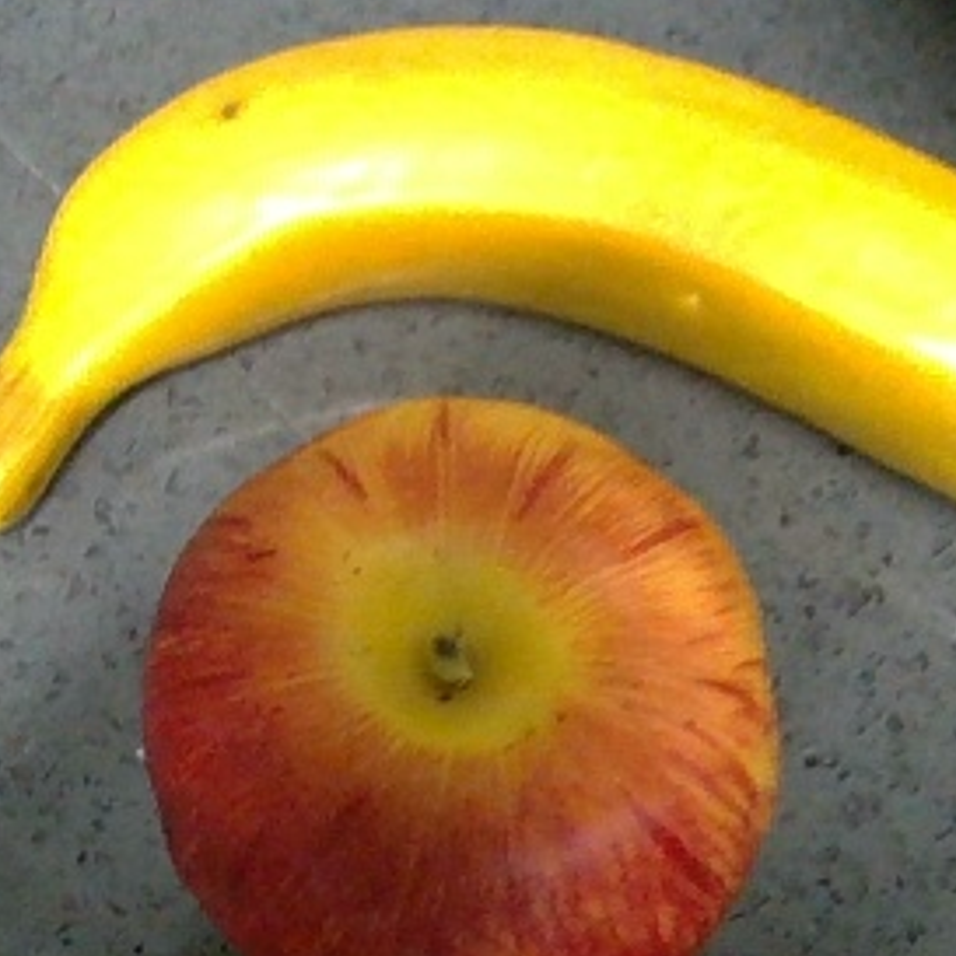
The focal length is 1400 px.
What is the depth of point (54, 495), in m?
0.22
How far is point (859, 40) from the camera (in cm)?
24.9
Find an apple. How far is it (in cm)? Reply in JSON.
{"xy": [463, 726], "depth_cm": 13.4}
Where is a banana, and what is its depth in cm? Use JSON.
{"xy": [642, 194], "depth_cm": 19.4}
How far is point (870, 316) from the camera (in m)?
0.19
